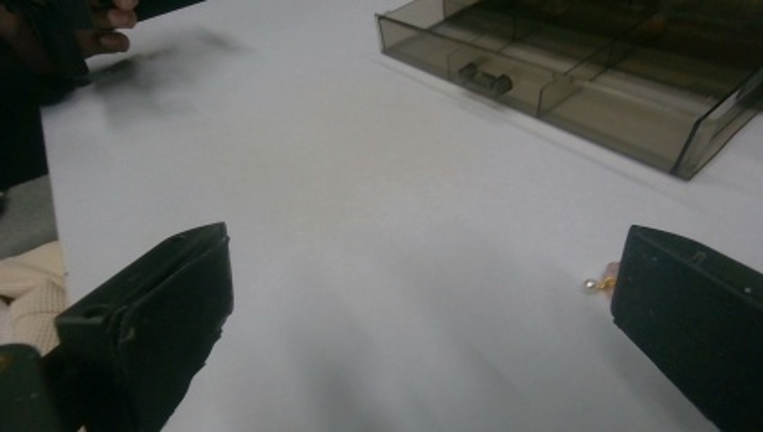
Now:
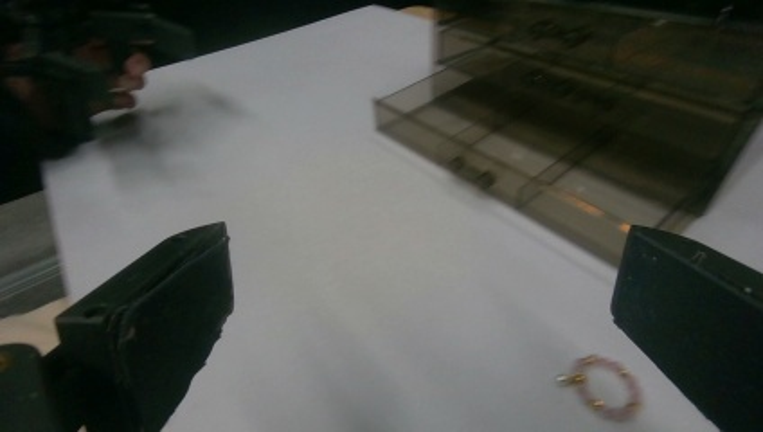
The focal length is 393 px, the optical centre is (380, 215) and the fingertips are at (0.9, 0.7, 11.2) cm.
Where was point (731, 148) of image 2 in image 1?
out of view
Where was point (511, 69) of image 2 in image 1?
out of view
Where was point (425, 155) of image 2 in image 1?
[433, 73]
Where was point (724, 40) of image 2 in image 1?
out of view
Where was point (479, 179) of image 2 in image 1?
[495, 85]
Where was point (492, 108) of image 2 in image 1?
[520, 13]
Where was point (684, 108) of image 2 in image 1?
out of view
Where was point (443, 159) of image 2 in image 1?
[453, 72]
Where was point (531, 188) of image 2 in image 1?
[561, 85]
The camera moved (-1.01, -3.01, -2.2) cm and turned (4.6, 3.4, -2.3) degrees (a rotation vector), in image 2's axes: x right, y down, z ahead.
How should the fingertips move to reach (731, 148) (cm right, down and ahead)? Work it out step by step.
In image 1: out of view, so can't triangulate
Depth by eye ≈ 20.5 cm
Right of the camera ≈ 18.5 cm
Down from the camera ≈ -3.5 cm
Offset = (right, down, depth) − fingertips = (18.5, -3.5, 20.5) − (0.9, 0.7, 11.2) = (17.6, -4.2, 9.3) cm
If I closed now, would that point be between the fingertips? no
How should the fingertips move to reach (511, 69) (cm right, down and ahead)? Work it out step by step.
In image 1: out of view, so can't triangulate
Depth by eye ≈ 29.2 cm
Right of the camera ≈ 9.8 cm
Down from the camera ≈ -11.0 cm
Offset = (right, down, depth) − fingertips = (9.8, -11.0, 29.2) − (0.9, 0.7, 11.2) = (8.9, -11.7, 18.0) cm
If I closed now, would that point be between the fingertips? no
